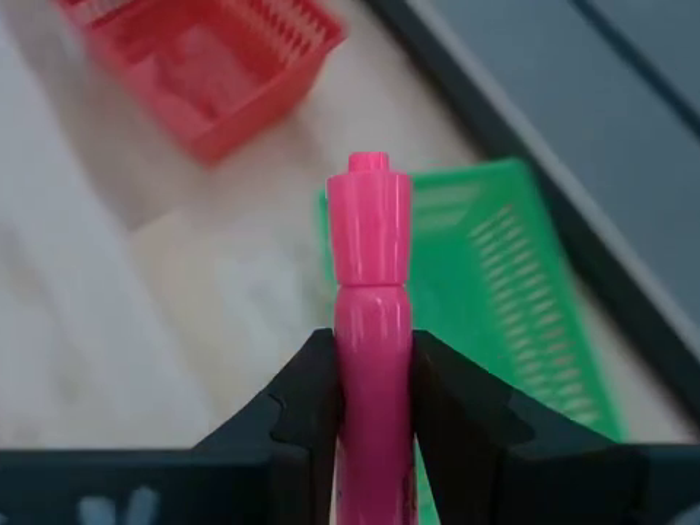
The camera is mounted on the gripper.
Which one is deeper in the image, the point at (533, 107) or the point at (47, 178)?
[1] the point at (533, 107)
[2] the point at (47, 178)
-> 1
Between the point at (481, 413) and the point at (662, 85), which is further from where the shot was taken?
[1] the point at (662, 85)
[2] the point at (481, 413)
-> 1
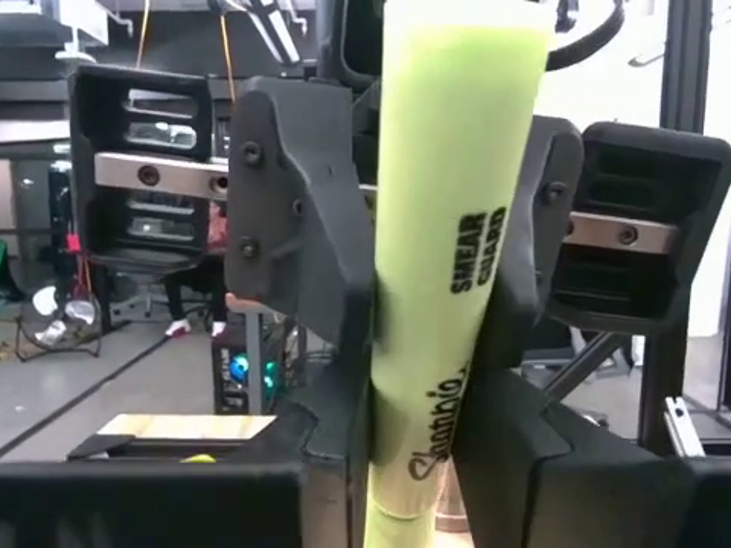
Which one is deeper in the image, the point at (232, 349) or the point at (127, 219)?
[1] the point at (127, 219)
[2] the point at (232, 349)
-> 2
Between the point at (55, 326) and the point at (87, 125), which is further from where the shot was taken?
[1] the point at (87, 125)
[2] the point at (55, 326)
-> 2
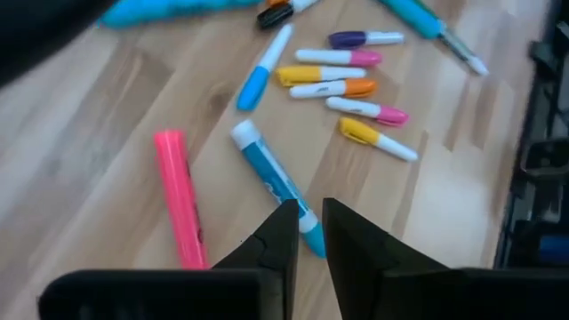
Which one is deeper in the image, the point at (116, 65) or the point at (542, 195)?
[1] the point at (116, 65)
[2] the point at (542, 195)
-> 2
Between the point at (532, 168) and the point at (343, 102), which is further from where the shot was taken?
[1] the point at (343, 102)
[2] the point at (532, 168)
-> 2
